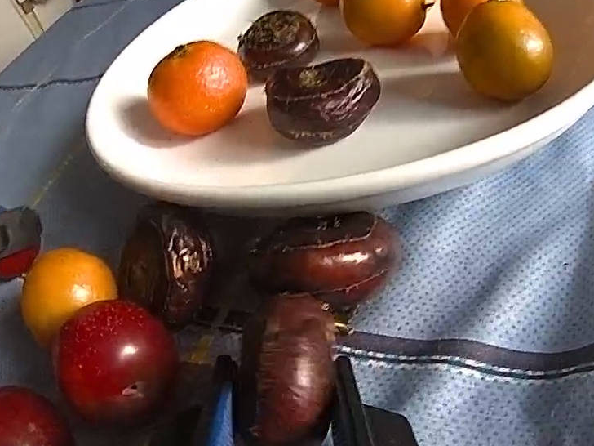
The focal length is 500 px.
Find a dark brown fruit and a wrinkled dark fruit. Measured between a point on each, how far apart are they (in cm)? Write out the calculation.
Dark brown fruit: pixel (343, 260), depth ~ 12.9 cm
Wrinkled dark fruit: pixel (320, 102), depth ~ 17.7 cm
Gap in the image plane ~ 5.6 cm
Depth gap = 17.7 - 12.9 = 4.8 cm
Distance = sqrt(gap in the image plane**2 + depth gap**2) = sqrt(5.6**2 + 4.8**2) = 7.4 cm
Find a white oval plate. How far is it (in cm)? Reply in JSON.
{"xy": [433, 136], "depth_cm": 17.5}
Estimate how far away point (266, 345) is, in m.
0.108
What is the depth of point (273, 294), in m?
0.125
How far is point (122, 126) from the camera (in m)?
0.219
